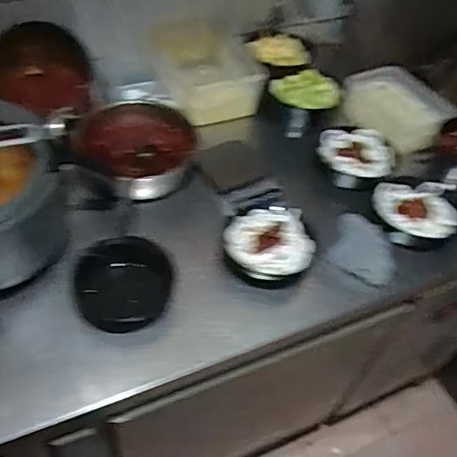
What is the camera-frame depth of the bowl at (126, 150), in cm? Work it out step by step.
Edge pixels: (71, 146), (197, 146)
True span across the view ≈ 25.1 cm
Span in pixels = 197 - 71 = 126 px
Focal length ≈ 490 px
Depth = focal length × true span / span in pixels = 490 × 25.1 / 126 = 97.6 cm
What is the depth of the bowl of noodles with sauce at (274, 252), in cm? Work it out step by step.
Edge pixels: (221, 246), (316, 246)
True span across the view ≈ 16.9 cm
Span in pixels = 316 - 221 = 95 px
Depth = focal length × true span / span in pixels = 490 × 16.9 / 95 = 87.2 cm
